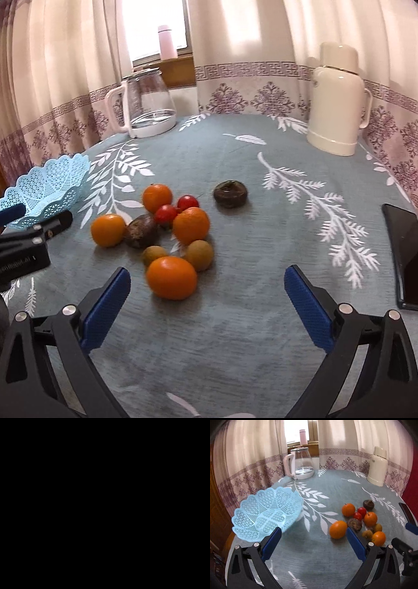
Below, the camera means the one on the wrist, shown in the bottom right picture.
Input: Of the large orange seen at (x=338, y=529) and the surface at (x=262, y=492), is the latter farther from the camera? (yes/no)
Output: yes
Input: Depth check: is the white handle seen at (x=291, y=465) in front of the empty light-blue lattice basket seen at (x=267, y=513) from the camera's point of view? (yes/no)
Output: no
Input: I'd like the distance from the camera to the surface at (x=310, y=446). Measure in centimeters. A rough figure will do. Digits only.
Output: 53
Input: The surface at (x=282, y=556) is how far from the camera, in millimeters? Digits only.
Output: 135
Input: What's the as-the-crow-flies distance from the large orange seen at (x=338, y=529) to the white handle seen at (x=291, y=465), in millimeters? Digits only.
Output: 412
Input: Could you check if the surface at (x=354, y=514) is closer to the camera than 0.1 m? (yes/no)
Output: no
